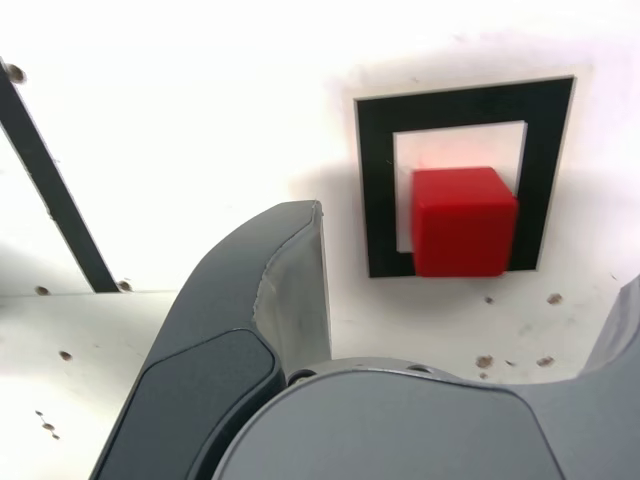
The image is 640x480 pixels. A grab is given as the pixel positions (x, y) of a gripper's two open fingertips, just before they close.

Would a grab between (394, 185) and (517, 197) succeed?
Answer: Yes

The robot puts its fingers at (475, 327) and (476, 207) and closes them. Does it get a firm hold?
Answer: No

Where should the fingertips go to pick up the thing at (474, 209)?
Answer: [[383, 237], [528, 177]]

